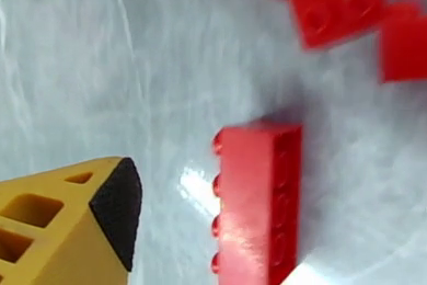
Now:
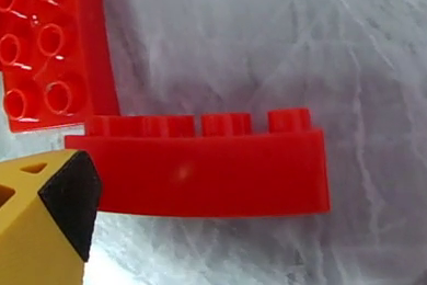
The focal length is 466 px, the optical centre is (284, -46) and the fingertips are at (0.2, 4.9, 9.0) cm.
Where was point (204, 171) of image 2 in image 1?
out of view
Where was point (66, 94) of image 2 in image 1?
[364, 2]
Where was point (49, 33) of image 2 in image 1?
out of view
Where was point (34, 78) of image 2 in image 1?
out of view
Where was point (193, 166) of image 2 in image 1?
out of view
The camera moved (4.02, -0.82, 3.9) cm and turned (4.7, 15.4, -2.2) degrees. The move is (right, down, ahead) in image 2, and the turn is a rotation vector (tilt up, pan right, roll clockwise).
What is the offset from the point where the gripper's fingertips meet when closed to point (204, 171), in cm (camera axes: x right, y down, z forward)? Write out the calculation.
Same point in image 1: out of view, so can't triangulate
Estimated depth ≈ 9.4 cm
Right of the camera ≈ -1.8 cm
Down from the camera ≈ 4.8 cm
Offset = (right, down, depth) − fingertips = (-1.8, 4.8, 9.4) − (0.2, 4.9, 9.0) = (-2.0, -0.1, 0.4) cm
Between the fingers? maybe
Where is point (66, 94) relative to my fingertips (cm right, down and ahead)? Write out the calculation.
Same point in image 1: (364, 2)
Lens distortion: too large to triangulate
Estimated depth ≈ 11.3 cm
Right of the camera ≈ -6.0 cm
Down from the camera ≈ 3.9 cm
Offset = (right, down, depth) − fingertips = (-6.0, 3.9, 11.3) − (0.2, 4.9, 9.0) = (-6.2, -1.0, 2.3) cm
Between the fingers? no
